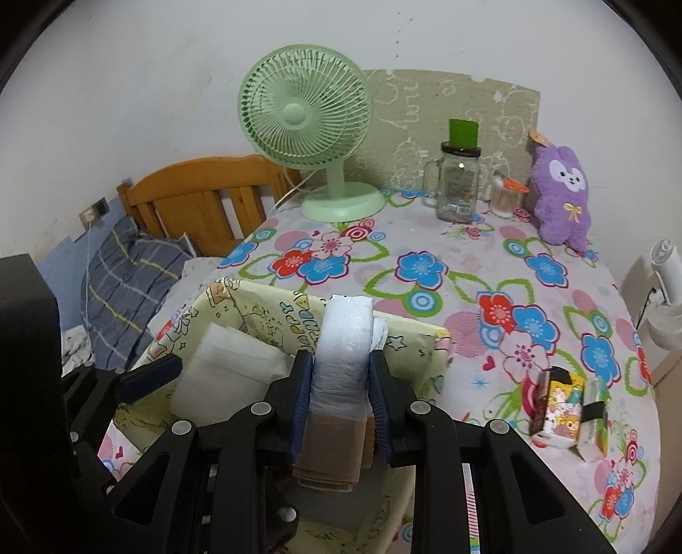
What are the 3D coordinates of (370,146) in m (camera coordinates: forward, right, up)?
(0.523, 0.071, 0.326)

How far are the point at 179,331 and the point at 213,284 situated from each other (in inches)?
2.06

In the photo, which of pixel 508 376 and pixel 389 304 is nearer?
pixel 508 376

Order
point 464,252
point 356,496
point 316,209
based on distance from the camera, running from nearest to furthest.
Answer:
point 356,496 → point 464,252 → point 316,209

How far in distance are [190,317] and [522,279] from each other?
405 mm

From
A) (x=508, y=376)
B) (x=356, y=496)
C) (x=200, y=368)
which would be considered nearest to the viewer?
(x=356, y=496)

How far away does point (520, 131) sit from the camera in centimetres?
36.8

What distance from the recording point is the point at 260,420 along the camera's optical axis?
72mm

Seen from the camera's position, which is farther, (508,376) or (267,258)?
(267,258)

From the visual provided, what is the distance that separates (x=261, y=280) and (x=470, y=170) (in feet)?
1.249

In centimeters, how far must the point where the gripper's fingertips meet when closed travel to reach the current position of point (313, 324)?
7.2

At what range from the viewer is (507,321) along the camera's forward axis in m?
0.263

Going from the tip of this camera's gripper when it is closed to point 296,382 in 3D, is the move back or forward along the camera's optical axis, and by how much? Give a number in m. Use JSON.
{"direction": "back", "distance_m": 0.036}

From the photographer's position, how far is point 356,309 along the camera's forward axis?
0.128m

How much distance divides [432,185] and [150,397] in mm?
602

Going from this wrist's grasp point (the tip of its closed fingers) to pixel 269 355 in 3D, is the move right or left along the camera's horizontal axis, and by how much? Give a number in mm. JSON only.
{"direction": "left", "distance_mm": 55}

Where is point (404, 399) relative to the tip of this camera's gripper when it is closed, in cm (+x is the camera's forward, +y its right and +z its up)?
(-4.4, 2.2, -0.1)

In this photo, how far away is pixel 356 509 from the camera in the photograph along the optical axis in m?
0.146

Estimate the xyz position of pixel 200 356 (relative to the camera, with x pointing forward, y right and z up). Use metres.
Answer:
(0.187, -0.111, -0.052)

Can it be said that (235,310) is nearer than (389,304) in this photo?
Yes

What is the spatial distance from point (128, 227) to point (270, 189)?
0.794 meters

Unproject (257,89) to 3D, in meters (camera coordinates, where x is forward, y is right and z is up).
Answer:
(0.295, -0.122, 0.306)

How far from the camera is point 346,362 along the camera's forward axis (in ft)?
0.379

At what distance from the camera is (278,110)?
1.009 feet

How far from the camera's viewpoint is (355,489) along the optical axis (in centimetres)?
15.8

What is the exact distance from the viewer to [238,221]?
2.610 ft

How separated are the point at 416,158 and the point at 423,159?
16 mm
